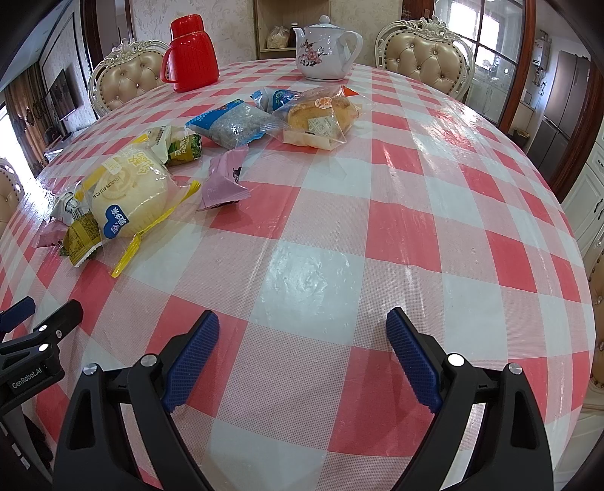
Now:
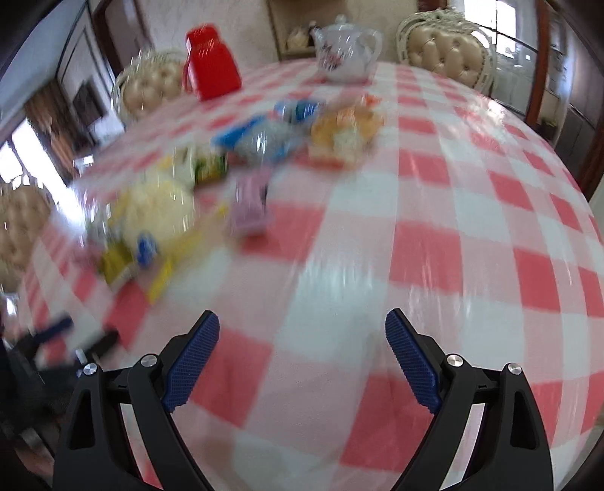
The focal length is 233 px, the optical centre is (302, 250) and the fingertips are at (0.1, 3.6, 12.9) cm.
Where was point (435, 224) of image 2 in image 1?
[409, 207]
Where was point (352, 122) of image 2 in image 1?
[328, 109]
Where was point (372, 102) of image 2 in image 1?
[349, 94]
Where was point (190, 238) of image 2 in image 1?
[160, 214]
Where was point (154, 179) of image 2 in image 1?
[127, 154]
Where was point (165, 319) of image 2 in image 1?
[130, 296]
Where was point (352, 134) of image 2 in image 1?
[328, 120]
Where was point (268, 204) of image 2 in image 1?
[241, 182]
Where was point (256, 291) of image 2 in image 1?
[227, 266]
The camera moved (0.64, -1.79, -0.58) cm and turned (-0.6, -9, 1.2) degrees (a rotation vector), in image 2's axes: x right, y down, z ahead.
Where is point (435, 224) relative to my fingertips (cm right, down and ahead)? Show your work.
Match in image 1: (409, 207)
Lens distortion: large, but it has little effect on this depth
With the camera's turn undone = (409, 207) rotated by (0.6, 9, -1.2) degrees = (456, 198)
Parallax in y = 198 - 224 = -26 px
Pixels from centre = 198 - 250 = -52 px
Depth = (focal length * move down - pixels from centre * move ahead) / parallax = (233 * (-1.79) - (-52) * (-0.58)) / (-26) = (-417.07 - 30.16) / (-26) = -447.23 / (-26) = 17.2 cm
Right of the camera ~ 11.1 cm
Down from the camera ~ -2.2 cm
Offset = (right, down, depth) - fingertips = (11.1, -2.2, 17.2) - (0.1, 3.6, 12.9) = (11.0, -5.8, 4.3) cm
Would the fingertips close on that exact spot? no
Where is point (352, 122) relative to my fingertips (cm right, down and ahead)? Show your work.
Match in image 1: (328, 109)
Lens distortion: too large to triangulate
Depth by eye ~ 18.5 cm
Right of the camera ~ 4.5 cm
Down from the camera ~ -11.6 cm
Offset = (right, down, depth) - fingertips = (4.5, -11.6, 18.5) - (0.1, 3.6, 12.9) = (4.4, -15.2, 5.6) cm
Would the fingertips close on that exact spot? no
